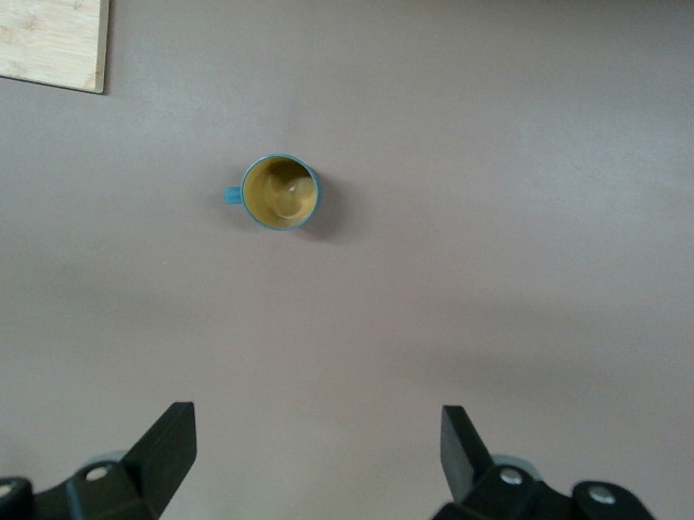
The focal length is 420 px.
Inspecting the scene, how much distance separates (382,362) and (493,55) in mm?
417

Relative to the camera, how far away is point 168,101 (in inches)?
20.67

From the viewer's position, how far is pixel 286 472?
0.614 m

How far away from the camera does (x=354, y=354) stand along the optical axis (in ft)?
1.898

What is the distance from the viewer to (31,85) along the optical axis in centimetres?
52.6

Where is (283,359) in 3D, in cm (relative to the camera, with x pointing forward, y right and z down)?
(58.3, -9.2, 13.5)

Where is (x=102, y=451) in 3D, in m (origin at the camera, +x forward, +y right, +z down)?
(0.617, -0.367, 0.282)

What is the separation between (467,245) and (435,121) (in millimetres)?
162

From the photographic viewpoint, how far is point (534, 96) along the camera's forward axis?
512mm

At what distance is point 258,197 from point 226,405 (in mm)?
305

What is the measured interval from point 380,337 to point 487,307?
0.150 meters

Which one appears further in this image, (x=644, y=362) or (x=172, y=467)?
(x=644, y=362)

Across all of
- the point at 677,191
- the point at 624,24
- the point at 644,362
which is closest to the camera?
the point at 624,24

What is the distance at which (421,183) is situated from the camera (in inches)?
21.05

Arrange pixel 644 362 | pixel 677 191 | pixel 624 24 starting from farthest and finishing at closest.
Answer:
pixel 644 362, pixel 677 191, pixel 624 24

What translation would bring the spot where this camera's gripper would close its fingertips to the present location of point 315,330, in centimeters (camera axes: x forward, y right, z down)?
(41.0, -3.7, 3.5)

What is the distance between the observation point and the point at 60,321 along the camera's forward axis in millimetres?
582

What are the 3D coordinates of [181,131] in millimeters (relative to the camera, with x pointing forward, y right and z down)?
(532, -214, -166)

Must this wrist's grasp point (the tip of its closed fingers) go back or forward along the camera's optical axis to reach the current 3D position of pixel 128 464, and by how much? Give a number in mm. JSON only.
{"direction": "back", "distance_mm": 50}

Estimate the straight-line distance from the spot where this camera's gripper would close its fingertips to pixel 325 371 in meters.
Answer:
0.431

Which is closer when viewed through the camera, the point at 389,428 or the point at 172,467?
the point at 172,467

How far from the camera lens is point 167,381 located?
0.594 metres

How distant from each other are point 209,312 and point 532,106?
19.53 inches

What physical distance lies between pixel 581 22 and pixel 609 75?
72 mm

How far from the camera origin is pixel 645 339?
56.4 centimetres

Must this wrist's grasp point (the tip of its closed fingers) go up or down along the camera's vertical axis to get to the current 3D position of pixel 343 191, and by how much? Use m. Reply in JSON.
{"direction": "up", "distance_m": 0.150}

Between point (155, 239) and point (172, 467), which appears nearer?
point (172, 467)
